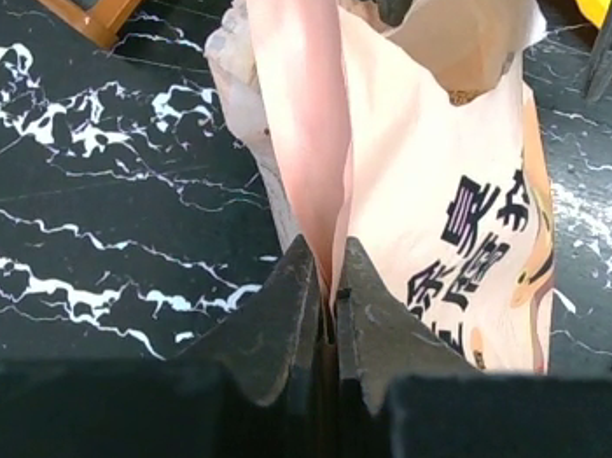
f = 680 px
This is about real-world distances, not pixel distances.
The vector from the spot at column 49, row 14 to the spot at column 553, row 406 has a length of 480 mm.
In the real scene, the spot at column 63, row 224 and the spot at column 495, row 207 are separated by 313 mm, point to point.
When the spot at column 49, row 14 and the spot at column 373, row 317 are compared by camera distance, the farther is the spot at column 49, row 14.
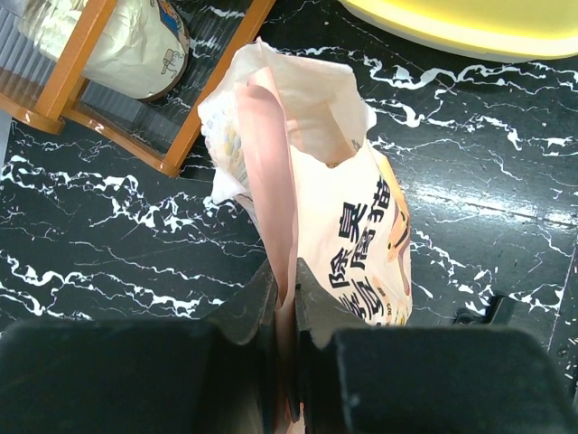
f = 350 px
The vector from the spot at column 296, row 118 to the spot at column 143, row 201 has a length of 308 mm.
In the real scene, the spot at column 101, row 146 and the spot at column 521, row 370 are separated by 512 mm, point to point.
When the spot at column 312, row 124 and the spot at column 101, row 146 are compared by camera distance, the farther is the spot at column 101, row 146.
